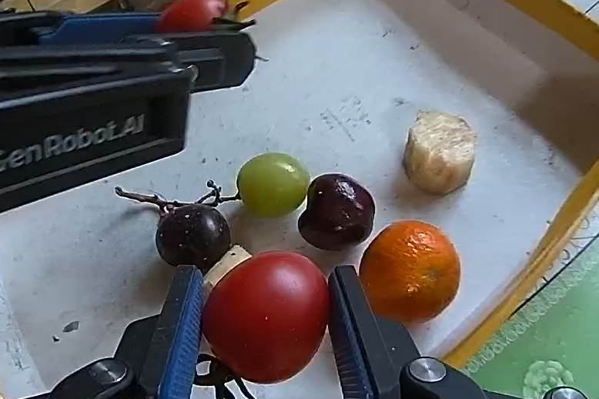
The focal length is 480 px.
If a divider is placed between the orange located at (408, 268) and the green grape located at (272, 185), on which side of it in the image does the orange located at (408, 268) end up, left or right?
right
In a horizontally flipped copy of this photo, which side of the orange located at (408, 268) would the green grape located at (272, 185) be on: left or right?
right
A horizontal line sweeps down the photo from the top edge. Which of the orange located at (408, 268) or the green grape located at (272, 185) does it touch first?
the green grape
